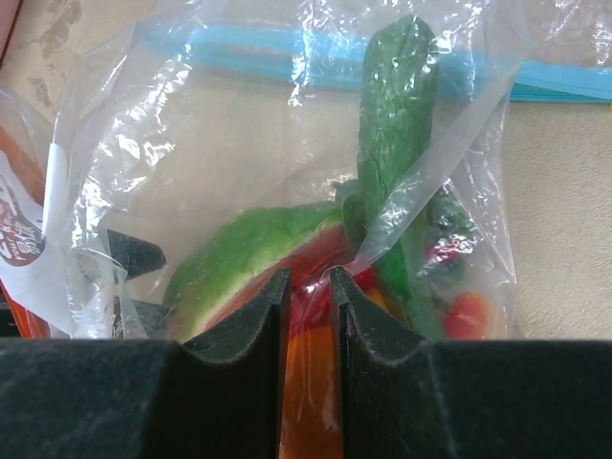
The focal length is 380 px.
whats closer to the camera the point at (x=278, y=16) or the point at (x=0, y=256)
the point at (x=0, y=256)

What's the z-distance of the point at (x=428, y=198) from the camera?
14.8 centimetres

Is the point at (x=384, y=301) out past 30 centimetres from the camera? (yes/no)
no

